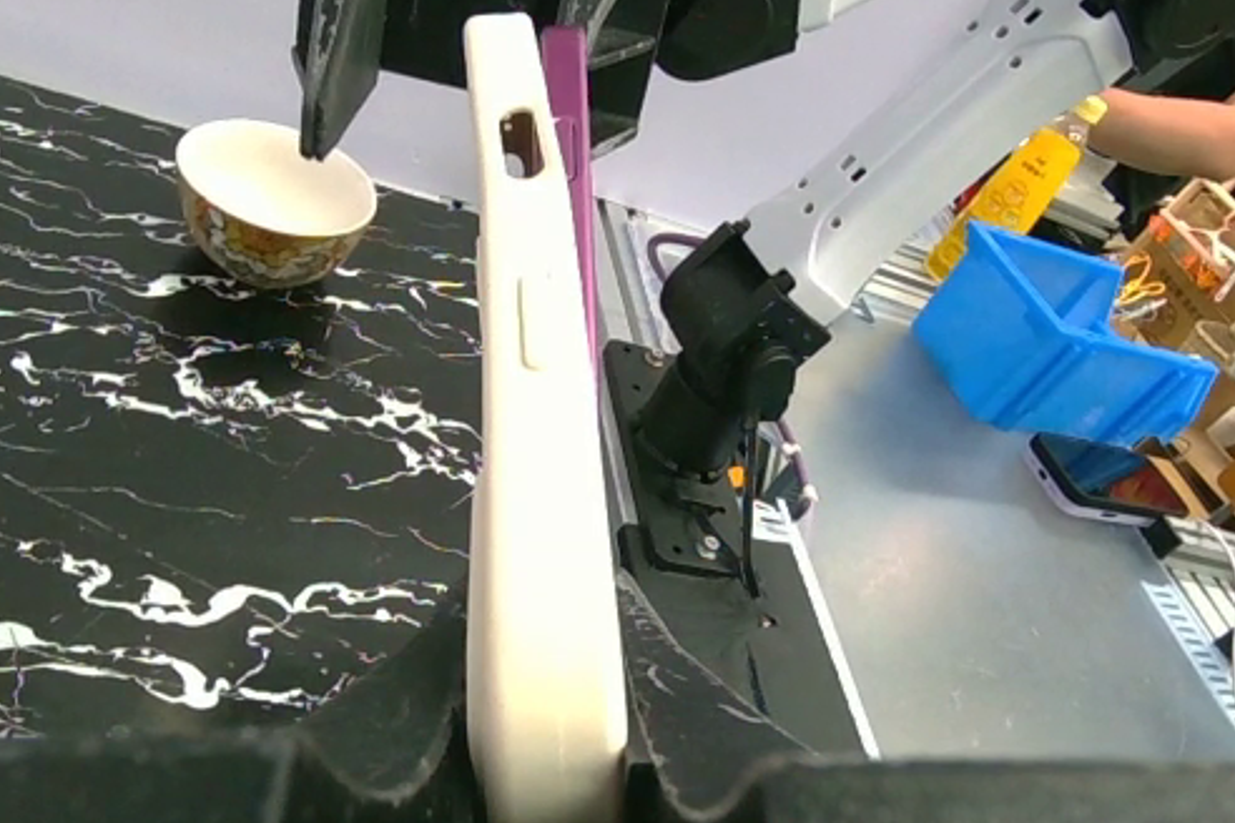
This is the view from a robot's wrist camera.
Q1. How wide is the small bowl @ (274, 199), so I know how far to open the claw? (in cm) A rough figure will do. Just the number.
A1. 11

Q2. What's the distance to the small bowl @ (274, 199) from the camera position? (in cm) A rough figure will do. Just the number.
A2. 60

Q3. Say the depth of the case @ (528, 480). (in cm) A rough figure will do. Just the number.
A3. 9

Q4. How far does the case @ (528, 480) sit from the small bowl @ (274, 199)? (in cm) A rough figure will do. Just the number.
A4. 56

